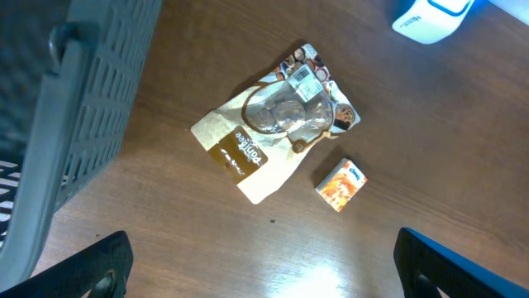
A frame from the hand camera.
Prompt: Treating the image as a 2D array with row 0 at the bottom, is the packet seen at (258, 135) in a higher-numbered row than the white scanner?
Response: no

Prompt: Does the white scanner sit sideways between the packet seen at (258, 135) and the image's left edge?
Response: no

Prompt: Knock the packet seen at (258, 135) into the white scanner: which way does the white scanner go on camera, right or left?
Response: right

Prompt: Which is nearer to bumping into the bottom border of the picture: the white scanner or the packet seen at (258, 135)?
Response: the packet

